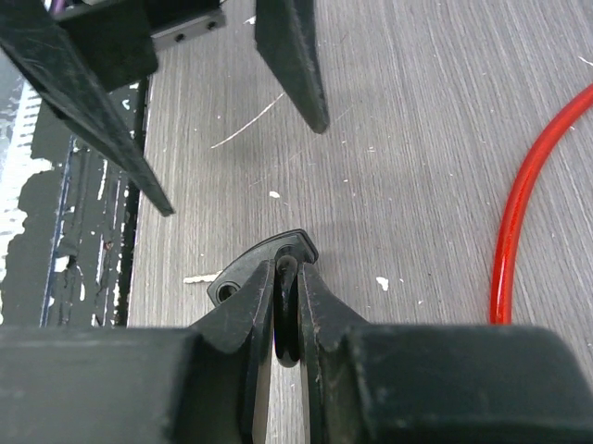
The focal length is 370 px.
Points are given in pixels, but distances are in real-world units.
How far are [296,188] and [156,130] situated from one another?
14.4 cm

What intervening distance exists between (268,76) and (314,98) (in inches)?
6.19

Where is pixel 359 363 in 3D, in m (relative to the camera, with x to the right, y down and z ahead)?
(0.007, 0.014, 0.037)

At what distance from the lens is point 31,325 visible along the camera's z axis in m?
0.280

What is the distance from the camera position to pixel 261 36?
0.202 meters

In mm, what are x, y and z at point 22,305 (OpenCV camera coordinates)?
(-214, 64, 287)

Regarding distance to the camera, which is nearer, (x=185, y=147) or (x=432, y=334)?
(x=432, y=334)

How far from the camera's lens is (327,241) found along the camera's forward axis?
26.9 centimetres

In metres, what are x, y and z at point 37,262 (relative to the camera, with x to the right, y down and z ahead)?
(-0.210, 0.030, 0.298)

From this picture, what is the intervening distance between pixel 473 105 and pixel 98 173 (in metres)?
0.321

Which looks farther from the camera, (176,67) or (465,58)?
(176,67)

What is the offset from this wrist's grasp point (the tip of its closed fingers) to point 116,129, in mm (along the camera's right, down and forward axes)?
(-71, -58, 1)

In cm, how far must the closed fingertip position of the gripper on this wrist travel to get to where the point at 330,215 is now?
13.3

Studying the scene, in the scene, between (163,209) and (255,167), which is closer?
(163,209)

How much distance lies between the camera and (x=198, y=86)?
0.335 m

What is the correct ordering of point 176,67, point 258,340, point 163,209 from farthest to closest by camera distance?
point 176,67 > point 163,209 > point 258,340

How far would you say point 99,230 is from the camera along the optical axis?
0.989ft

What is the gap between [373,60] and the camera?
1.032 feet

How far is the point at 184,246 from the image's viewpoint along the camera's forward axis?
11.24 inches

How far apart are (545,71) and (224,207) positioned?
0.277 metres

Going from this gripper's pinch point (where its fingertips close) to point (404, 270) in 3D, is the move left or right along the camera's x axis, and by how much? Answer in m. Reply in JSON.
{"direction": "right", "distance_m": 0.081}

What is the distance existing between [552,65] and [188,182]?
0.309 metres

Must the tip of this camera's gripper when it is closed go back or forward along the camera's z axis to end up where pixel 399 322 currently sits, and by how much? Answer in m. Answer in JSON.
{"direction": "forward", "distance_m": 0.094}

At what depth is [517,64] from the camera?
292 mm

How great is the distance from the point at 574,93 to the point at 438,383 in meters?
0.340

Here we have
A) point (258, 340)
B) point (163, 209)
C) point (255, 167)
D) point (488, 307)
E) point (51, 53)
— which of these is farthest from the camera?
point (255, 167)

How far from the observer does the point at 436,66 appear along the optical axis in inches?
11.94
